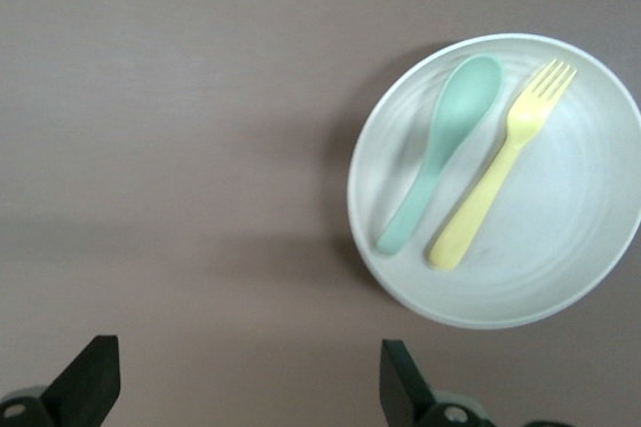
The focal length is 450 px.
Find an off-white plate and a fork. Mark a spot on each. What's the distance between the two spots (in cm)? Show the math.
Off-white plate: at (561, 224), depth ≈ 32.6 cm
Fork: at (528, 116), depth ≈ 30.5 cm
Gap in the image plane ≈ 8.5 cm
Depth gap = 32.6 - 30.5 = 2.1 cm
Total distance = √(gap in the image plane² + depth gap²) = √(8.5² + 2.1²) = 8.8 cm
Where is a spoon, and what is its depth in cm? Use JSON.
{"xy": [469, 94], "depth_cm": 29.6}
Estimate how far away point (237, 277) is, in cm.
33.6
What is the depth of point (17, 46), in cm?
30.6
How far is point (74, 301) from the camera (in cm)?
34.0
